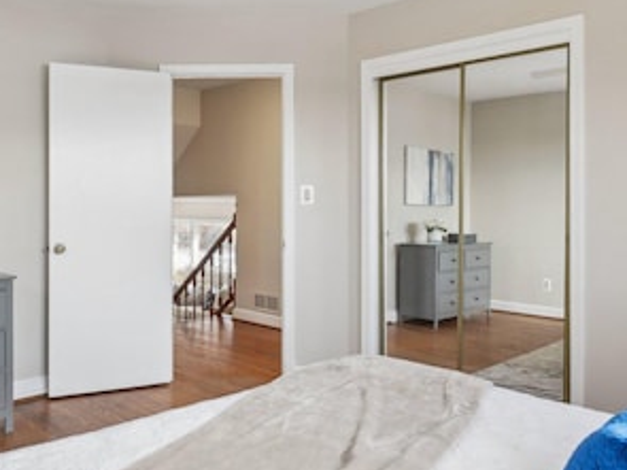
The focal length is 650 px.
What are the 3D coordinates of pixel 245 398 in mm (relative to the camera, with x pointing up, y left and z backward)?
(-490, 211, -1931)

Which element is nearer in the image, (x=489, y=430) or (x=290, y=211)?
(x=489, y=430)

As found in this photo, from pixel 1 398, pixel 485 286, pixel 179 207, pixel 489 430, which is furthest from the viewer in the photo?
pixel 179 207

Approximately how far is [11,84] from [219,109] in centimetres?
314

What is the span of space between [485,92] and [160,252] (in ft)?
7.37

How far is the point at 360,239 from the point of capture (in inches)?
171

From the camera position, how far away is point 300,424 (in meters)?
1.73

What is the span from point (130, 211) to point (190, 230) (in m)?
3.67

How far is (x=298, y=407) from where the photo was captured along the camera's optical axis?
1.86 metres

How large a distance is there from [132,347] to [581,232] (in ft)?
8.94

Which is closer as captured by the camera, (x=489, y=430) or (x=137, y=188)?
(x=489, y=430)

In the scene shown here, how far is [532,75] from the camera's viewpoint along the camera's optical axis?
3.64m

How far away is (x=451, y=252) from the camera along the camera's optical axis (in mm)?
4049

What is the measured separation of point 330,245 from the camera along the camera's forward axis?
4.39 metres

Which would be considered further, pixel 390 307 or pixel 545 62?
pixel 390 307

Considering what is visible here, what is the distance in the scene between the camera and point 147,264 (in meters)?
4.16

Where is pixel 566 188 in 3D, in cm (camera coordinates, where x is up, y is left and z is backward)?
(25, -130, -350)

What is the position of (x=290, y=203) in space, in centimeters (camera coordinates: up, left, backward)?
(22, 17, -432)

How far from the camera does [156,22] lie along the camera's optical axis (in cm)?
420

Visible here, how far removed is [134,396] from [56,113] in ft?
5.99

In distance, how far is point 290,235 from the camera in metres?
4.34

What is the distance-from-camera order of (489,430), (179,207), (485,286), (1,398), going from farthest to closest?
(179,207)
(485,286)
(1,398)
(489,430)

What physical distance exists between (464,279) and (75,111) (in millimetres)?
2594
